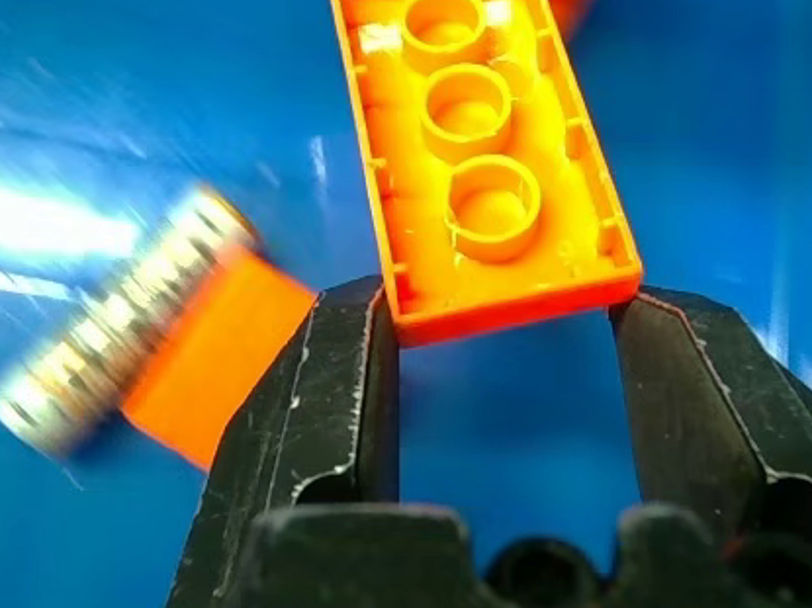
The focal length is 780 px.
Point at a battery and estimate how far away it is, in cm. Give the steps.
Location: (61, 390)
Edge pixels: (15, 433), (240, 216)
Span in pixels = √((240 − 15)² + (433 − 216)²) = 313 px
Actual span ≈ 4.5 cm
Depth = focal length × actual span ÷ span in pixels = 780 × 4.5 ÷ 313 = 11.2 cm
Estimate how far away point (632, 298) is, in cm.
10.3
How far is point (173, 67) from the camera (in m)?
0.138
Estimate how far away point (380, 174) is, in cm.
10.9
